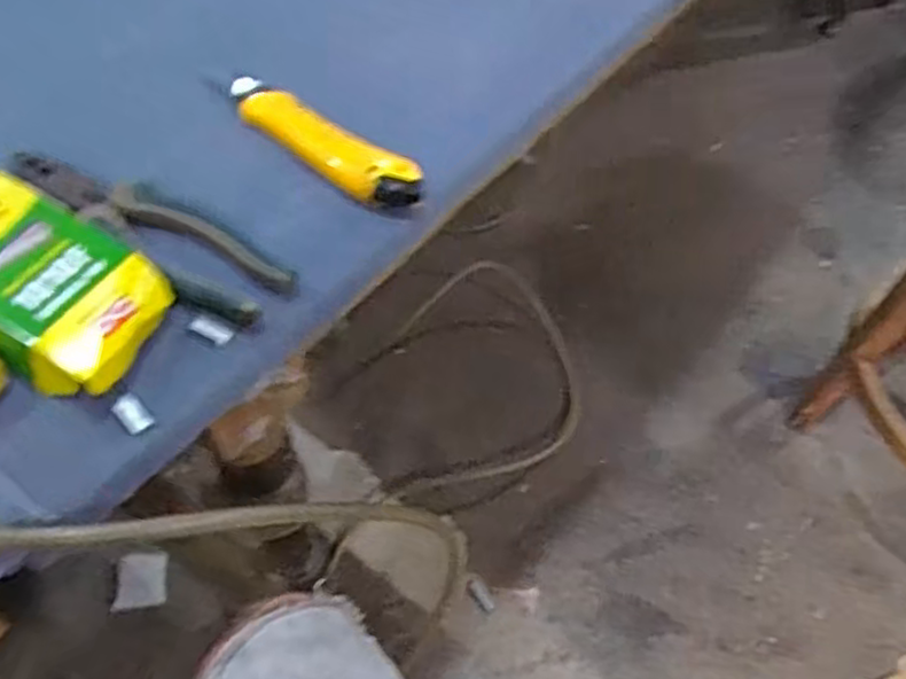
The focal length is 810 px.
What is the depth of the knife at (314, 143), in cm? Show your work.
Opposite edges: (229, 91), (422, 197)
Physical span across the view: about 14.7 cm
Apparent span = sqrt((422 - 229)^2 + (197 - 91)^2) = 220 px
Depth = focal length * physical span / apparent span = 810 * 14.7 / 220 = 54.1 cm
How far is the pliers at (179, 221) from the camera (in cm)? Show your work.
Opposite edges: (14, 152), (259, 321)
Physical span across the view: about 18.0 cm
Apparent span = sqrt((259 - 14)^2 + (321 - 152)^2) = 298 px
Depth = focal length * physical span / apparent span = 810 * 18.0 / 298 = 48.9 cm
